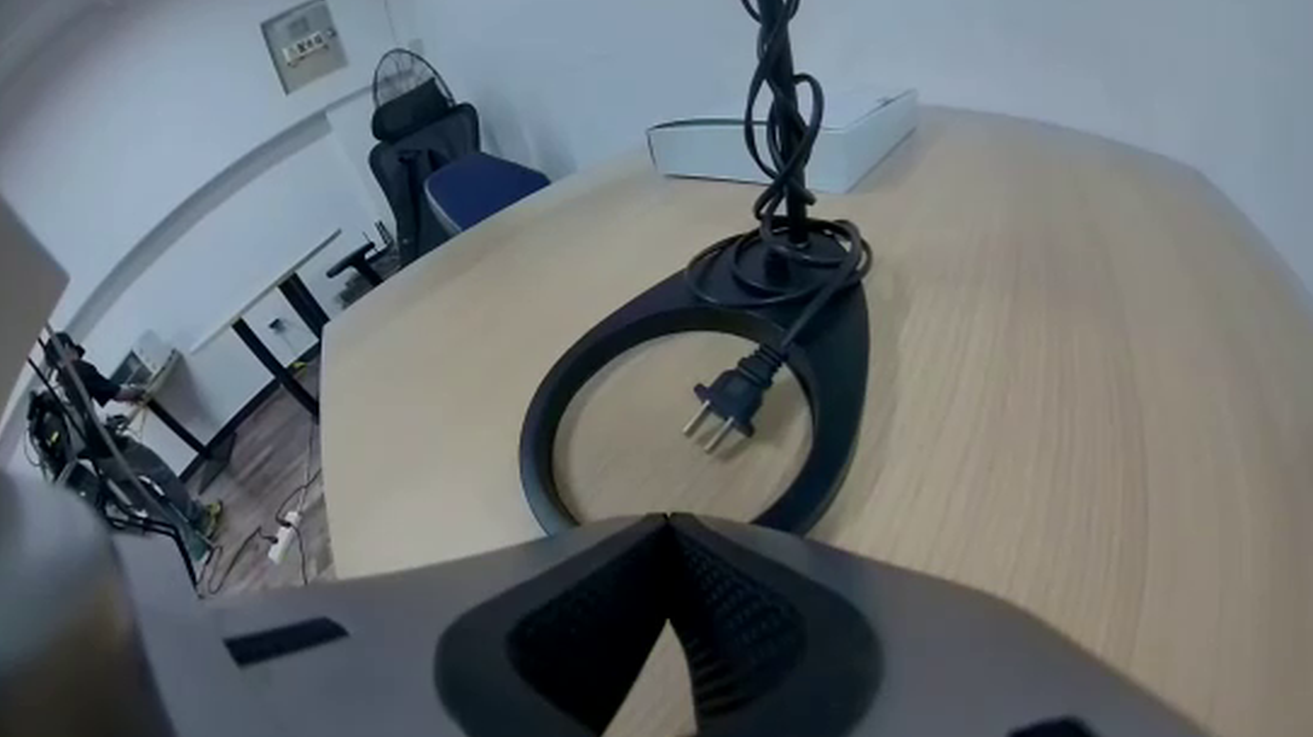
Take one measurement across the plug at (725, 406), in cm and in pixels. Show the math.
Real span ≈ 4.3 cm
Endpoints: (706, 453), (747, 355)
Span in the image = sqrt((747 - 706)^2 + (453 - 355)^2) = 106 px
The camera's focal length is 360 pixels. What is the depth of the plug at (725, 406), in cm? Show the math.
Distance = focal length * real span / span in the image = 360 * 4.3 / 106 = 14.6 cm
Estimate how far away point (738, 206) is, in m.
0.325
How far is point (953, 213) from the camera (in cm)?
24.3
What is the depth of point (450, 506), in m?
0.154
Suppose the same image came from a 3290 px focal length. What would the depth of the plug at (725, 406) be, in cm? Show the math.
Distance = focal length * real span / span in the image = 3290 * 4.3 / 106 = 133.5 cm
